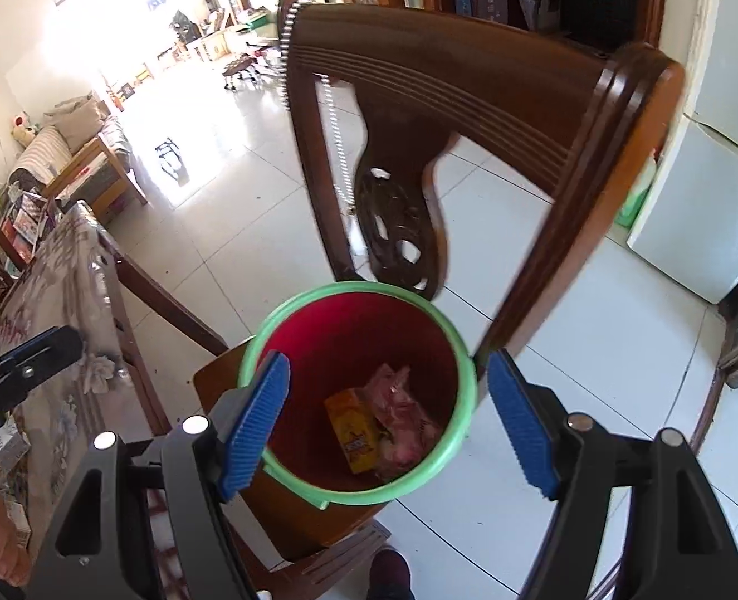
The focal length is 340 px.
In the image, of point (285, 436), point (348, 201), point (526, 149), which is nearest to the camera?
point (526, 149)

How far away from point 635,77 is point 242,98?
313.3 cm

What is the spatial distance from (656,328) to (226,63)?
15.381ft

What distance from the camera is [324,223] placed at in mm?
536

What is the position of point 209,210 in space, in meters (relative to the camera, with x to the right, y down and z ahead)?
(-0.862, -0.456, 1.649)

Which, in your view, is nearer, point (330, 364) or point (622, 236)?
point (330, 364)

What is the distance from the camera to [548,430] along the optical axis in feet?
0.239

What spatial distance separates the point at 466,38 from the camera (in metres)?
0.160

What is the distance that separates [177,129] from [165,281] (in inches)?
75.84

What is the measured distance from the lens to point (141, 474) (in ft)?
0.210

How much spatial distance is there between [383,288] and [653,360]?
1.016 meters

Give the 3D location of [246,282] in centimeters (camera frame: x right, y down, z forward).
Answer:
(-49.6, -6.5, 132.6)

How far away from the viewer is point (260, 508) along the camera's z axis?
495 millimetres

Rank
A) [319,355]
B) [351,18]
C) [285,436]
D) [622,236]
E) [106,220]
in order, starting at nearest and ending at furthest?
[351,18], [285,436], [319,355], [622,236], [106,220]

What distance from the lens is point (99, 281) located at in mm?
432

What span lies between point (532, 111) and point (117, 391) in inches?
18.09

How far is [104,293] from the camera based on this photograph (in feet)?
1.375

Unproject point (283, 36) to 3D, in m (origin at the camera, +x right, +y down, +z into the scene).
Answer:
(-0.106, -0.301, 0.302)

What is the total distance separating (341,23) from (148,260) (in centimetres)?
176.2

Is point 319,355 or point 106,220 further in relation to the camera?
point 106,220

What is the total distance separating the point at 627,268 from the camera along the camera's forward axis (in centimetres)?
99.2

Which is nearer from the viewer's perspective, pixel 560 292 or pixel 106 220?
pixel 560 292

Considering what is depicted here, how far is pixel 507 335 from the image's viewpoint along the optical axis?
0.247 meters
